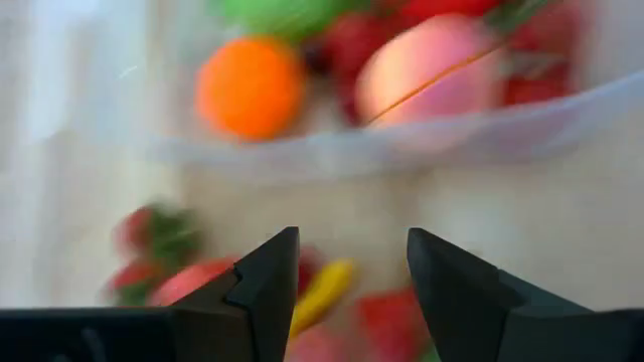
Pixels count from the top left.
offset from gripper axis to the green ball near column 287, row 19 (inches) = 1.1 to the left, then 3.0 up
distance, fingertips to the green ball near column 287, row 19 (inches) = 4.6
